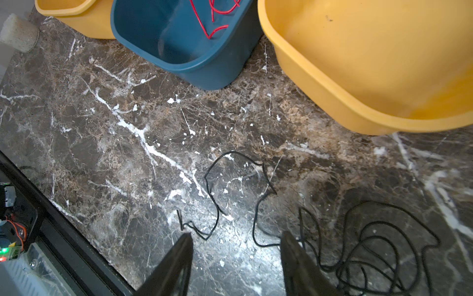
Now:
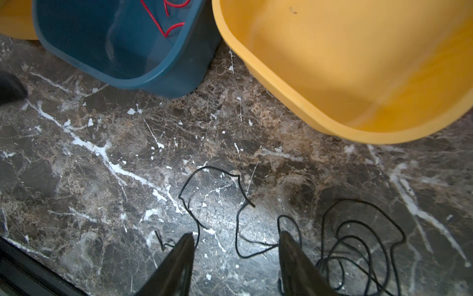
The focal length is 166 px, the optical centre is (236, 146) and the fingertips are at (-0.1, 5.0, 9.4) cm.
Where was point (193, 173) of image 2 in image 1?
[218, 160]
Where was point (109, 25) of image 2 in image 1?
[163, 27]
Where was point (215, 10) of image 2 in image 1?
[260, 9]
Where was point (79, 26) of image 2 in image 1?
[141, 25]
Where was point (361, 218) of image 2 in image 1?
[389, 224]
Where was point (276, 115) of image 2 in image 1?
[305, 112]
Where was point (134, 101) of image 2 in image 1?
[174, 92]
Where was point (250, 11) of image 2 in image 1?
[288, 17]
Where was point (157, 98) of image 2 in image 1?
[194, 91]
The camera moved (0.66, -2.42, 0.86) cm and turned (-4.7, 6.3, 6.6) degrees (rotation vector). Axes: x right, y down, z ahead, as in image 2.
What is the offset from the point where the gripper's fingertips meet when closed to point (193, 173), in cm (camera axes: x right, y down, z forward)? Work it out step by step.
In image 1: (218, 160)
Lens distortion: small
Corrected for the turn = (218, 160) rotated by (4.7, -6.3, -6.6) degrees = (200, 150)
Parallax in y = 150 - 173 = -23 px
Pixels from centre = 150 - 146 = 4 px
Depth = (focal length * move down - pixels from centre * move ahead) / parallax = (166 * (-2.42) - 4 * 0.86) / (-23) = (-401.72 - 3.44) / (-23) = -405.16 / (-23) = 17.6 cm
Right of the camera ~ -4.5 cm
Down from the camera ~ 2.7 cm
Offset = (right, down, depth) - fingertips = (-4.5, 2.7, 17.6) - (-0.1, 5.0, 9.4) = (-4.4, -2.3, 8.2) cm
Would closing now pinch that exact spot? no
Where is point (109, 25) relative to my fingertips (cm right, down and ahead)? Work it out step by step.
In image 1: (163, 27)
Lens distortion: small, but non-square pixels can throw off triangulation
Depth ~ 19.6 cm
Right of the camera ~ -15.1 cm
Down from the camera ~ -13.5 cm
Offset = (right, down, depth) - fingertips = (-15.1, -13.5, 19.6) - (-0.1, 5.0, 9.4) = (-15.0, -18.5, 10.2) cm
Would closing now pinch that exact spot? no
